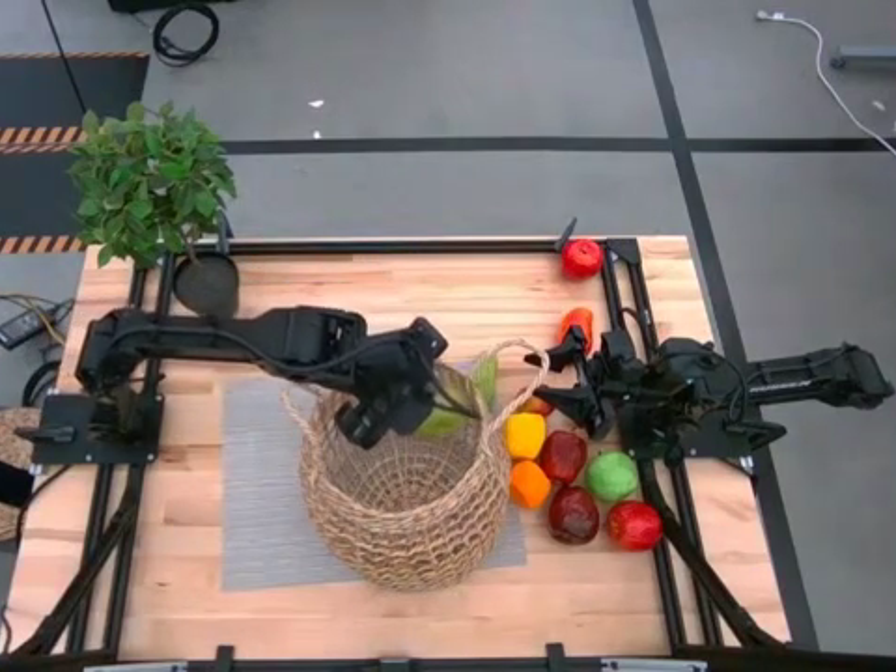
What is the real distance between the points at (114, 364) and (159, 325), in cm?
7.5
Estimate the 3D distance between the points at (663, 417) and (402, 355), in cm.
52.4
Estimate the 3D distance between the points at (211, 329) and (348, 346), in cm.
14.6
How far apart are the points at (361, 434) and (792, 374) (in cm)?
61.1
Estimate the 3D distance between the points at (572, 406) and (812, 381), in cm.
34.3
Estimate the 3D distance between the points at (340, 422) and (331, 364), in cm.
13.9
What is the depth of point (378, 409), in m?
0.715
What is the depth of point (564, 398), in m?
0.811
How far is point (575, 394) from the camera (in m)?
0.804
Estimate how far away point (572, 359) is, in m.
0.882
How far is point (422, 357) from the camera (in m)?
0.642
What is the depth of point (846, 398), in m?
0.847
